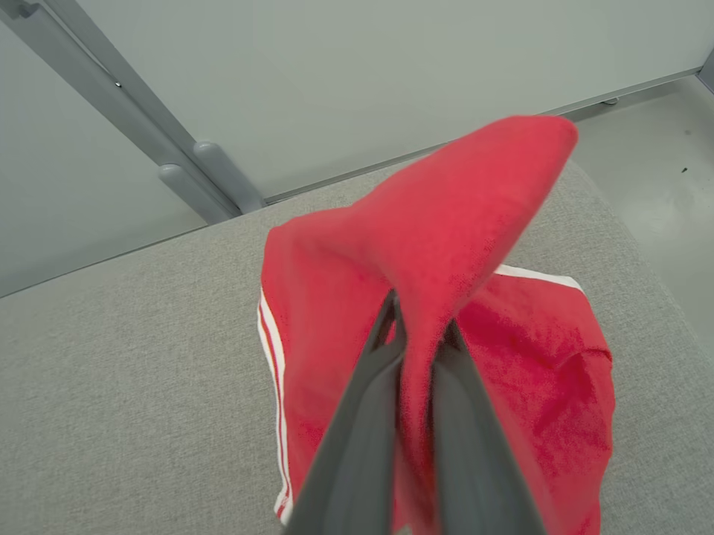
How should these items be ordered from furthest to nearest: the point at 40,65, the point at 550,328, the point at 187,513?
the point at 40,65 → the point at 187,513 → the point at 550,328

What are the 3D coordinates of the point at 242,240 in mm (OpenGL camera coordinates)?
(-98, 24, -330)

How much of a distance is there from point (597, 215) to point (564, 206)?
26 mm

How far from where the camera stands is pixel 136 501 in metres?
0.244

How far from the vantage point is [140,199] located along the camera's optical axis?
63.1 cm

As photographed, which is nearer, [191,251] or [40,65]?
[191,251]

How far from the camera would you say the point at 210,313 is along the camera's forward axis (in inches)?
11.68

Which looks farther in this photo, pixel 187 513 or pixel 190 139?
pixel 190 139

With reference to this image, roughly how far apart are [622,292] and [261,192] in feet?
1.968

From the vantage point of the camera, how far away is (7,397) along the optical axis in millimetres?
307

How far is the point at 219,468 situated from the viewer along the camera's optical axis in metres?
0.241

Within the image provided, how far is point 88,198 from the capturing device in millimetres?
606

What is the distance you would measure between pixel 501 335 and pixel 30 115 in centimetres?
59.7

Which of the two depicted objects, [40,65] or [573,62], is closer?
[40,65]

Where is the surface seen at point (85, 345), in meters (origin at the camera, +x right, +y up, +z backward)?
(-0.215, -0.063, -0.311)

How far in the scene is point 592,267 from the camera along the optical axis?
0.813ft

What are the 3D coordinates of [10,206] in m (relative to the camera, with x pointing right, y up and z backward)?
(-0.519, 0.091, -0.586)

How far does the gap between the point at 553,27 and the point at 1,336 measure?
74.7 cm

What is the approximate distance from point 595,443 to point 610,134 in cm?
71.9

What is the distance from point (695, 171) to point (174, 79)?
2.822 feet

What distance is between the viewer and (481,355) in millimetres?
207

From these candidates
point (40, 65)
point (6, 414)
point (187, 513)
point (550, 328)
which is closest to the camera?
point (550, 328)

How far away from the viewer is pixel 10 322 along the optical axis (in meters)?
0.350
